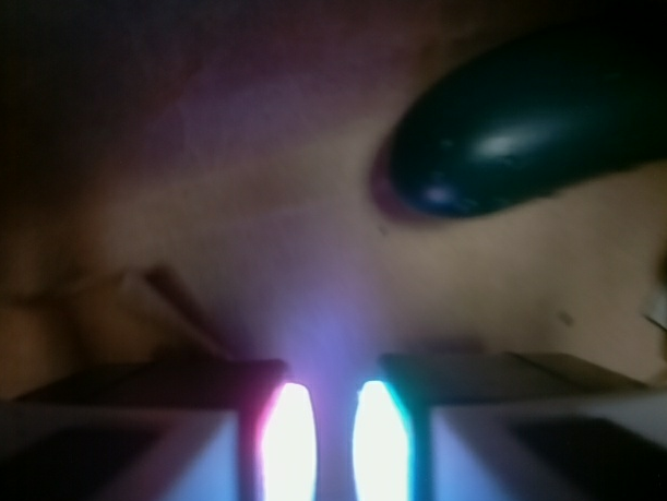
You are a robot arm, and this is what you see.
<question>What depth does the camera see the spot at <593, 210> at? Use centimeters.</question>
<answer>8.6 cm, roughly.</answer>
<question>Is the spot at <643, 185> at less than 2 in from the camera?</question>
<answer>No</answer>
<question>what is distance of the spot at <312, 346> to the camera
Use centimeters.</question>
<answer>It's about 8.3 cm away.</answer>
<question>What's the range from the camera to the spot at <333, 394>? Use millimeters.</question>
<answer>It's 82 mm away.</answer>
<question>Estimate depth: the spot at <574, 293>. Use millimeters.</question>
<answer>About 88 mm.</answer>
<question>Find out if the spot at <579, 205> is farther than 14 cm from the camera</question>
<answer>No</answer>
